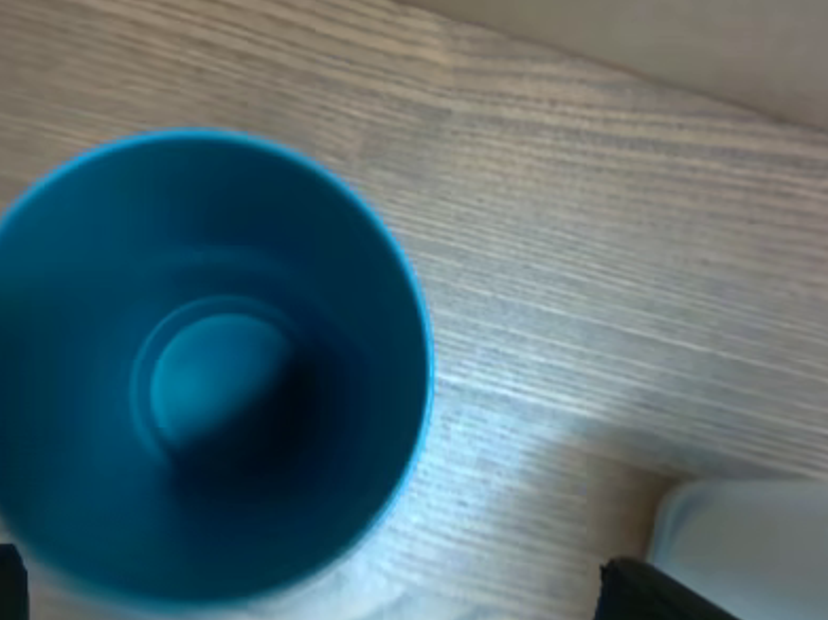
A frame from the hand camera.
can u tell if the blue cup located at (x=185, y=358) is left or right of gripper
left

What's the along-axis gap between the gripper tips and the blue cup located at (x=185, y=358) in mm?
156

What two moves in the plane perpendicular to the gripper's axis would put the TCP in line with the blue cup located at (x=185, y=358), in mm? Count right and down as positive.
-49, 48

